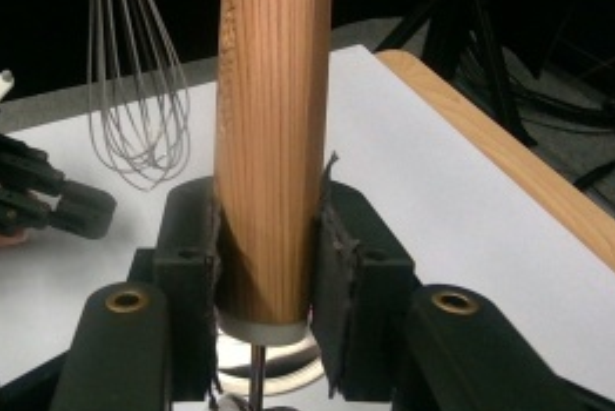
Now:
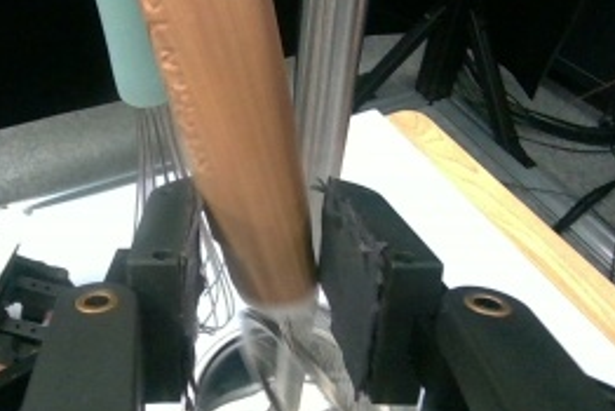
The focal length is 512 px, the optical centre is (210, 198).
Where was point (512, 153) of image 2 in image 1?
[514, 133]
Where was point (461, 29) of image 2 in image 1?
[463, 9]
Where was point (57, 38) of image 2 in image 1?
[63, 10]
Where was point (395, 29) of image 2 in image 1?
[397, 12]
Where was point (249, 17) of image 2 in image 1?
moved
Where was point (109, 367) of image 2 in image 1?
on the gripper
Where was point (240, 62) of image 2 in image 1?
moved
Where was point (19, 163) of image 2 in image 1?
hidden
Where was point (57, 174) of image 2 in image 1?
hidden
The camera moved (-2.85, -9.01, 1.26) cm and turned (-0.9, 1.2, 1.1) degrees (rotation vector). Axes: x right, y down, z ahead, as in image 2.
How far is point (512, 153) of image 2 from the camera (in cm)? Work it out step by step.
Same point in image 1: (514, 133)
Lens distortion: small
With the camera's turn undone = (514, 133) rotated by (0.9, -1.2, -1.1) degrees = (499, 120)
Parallax in y = 120 - 153 = -33 px
Pixels from centre = 120 - 198 = -78 px
Depth = (focal length * move down - pixels from centre * move ahead) / parallax = (512 * (-9.01) - (-78) * 1.26) / (-33) = (-4613.12 - (-98.28)) / (-33) = -4514.84 / (-33) = 136.8 cm
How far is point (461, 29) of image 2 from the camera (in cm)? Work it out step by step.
Same point in image 1: (463, 9)
Lens distortion: small
With the camera's turn undone = (463, 9) rotated by (0.9, -1.2, -1.1) degrees = (448, -3)
Parallax in y = -3 - 29 = -32 px
Pixels from centre = -3 - 198 = -201 px
Depth = (focal length * move down - pixels from centre * move ahead) / parallax = (512 * (-9.01) - (-201) * 1.26) / (-32) = (-4613.12 - (-253.26)) / (-32) = -4359.86 / (-32) = 136.2 cm
